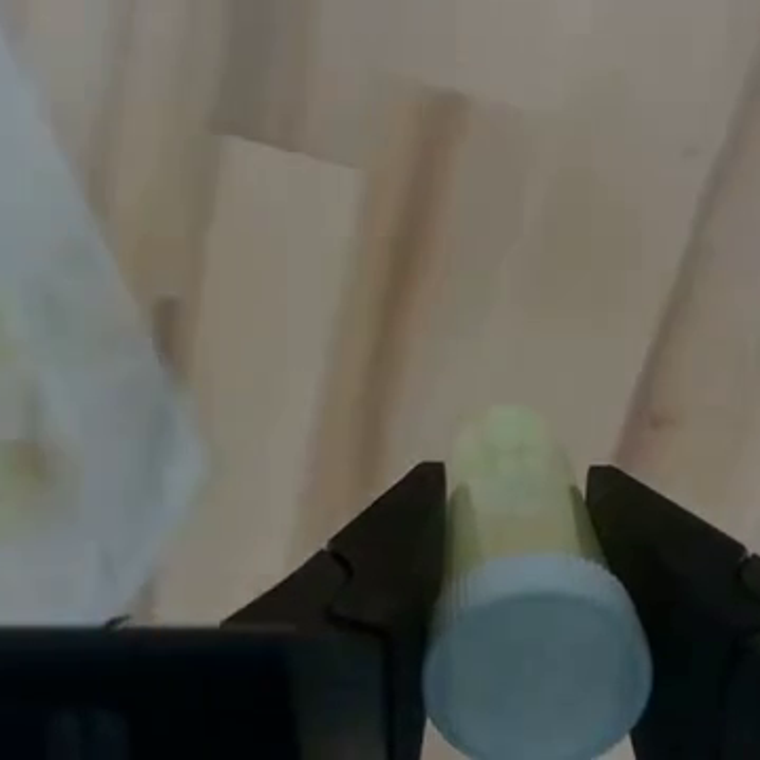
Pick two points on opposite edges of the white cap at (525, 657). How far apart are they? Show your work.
Physical span ≈ 2.6 cm
Endpoints: (427, 657), (649, 657)
Apparent span = 649 - 427 = 222 px
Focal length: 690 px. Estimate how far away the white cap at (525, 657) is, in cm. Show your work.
Distance from the camera = focal length × physical span / apparent span = 690 × 2.6 / 222 = 8.1 cm
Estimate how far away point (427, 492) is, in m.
0.094
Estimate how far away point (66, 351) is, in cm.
21.2
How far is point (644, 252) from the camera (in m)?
0.196
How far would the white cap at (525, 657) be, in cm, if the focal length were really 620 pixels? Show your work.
Distance from the camera = focal length × physical span / apparent span = 620 × 2.6 / 222 = 7.3 cm
